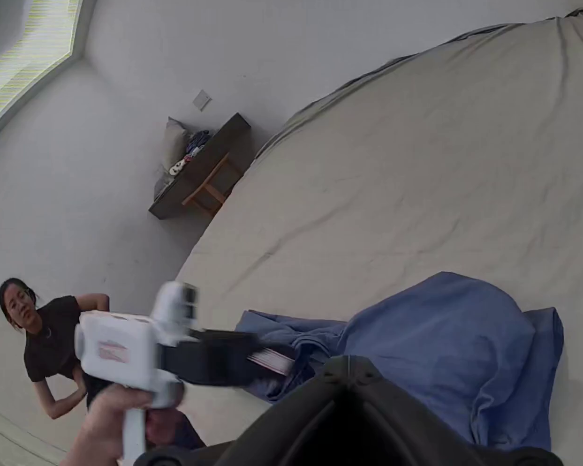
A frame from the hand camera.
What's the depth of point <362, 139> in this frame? ~673 millimetres
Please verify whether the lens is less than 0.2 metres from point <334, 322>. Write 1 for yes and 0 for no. 0
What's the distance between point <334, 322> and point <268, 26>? ~1443 millimetres
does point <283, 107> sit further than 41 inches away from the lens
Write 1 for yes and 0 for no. 1
